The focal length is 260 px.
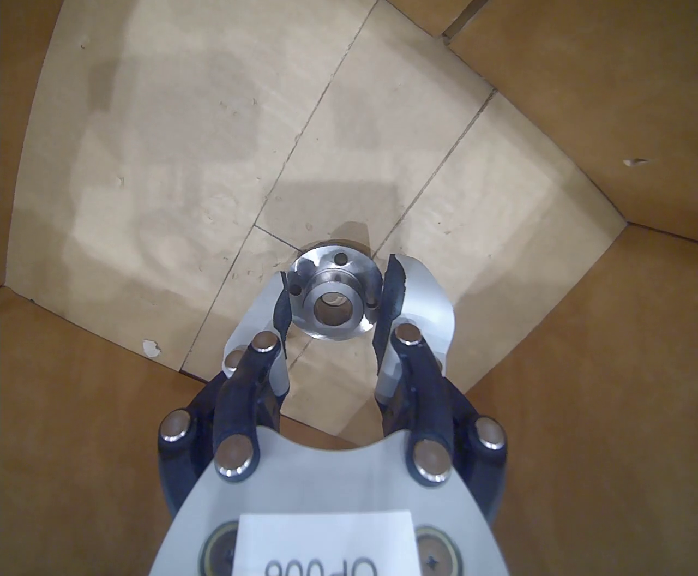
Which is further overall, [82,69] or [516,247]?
[516,247]

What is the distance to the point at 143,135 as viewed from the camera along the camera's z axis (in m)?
0.111

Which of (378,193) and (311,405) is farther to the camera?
(311,405)

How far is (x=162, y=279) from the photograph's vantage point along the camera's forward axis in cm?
13.8

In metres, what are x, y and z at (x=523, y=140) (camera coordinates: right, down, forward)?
(0.091, -0.068, 0.116)

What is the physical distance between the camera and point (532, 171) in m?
0.122

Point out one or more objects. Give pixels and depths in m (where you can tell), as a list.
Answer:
- round metal flange (334, 300)
- box floor (180, 163): 0.116 m

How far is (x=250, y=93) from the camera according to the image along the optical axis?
0.349ft

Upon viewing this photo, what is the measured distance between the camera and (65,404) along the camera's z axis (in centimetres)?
12.0

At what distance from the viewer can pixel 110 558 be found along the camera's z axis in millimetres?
91

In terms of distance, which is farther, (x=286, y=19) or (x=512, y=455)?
(x=512, y=455)

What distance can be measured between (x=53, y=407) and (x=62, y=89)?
144 millimetres

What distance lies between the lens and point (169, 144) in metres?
0.113

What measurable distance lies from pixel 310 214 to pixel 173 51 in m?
0.085

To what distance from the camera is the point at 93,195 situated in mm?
119

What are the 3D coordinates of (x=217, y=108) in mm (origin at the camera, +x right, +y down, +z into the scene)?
(-49, -75, 108)

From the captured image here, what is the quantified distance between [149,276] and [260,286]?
57 millimetres

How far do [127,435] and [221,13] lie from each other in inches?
7.62
